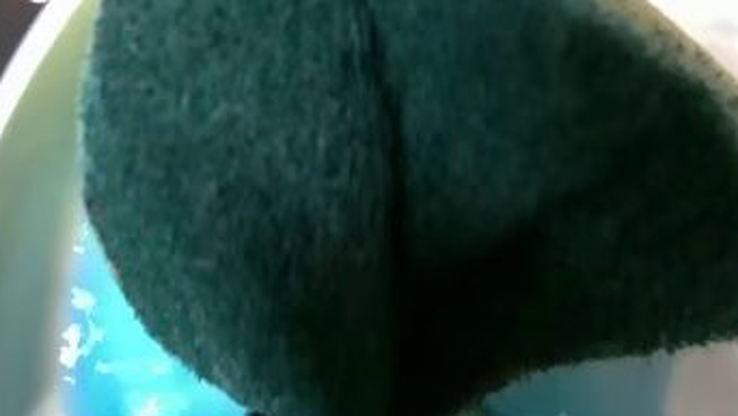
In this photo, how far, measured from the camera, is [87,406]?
97mm

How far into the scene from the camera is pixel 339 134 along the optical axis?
67mm

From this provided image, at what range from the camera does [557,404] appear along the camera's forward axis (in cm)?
11.6

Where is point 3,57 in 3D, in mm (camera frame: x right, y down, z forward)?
(-44, -18, 82)

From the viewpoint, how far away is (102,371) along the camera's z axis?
96 mm

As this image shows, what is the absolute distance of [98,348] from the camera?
95 millimetres

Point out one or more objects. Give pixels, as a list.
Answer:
- dark green sponge [413,143]

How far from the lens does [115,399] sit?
9.7cm

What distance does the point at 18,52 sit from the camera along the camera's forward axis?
0.268 feet

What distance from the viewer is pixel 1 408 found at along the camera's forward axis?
0.308 feet
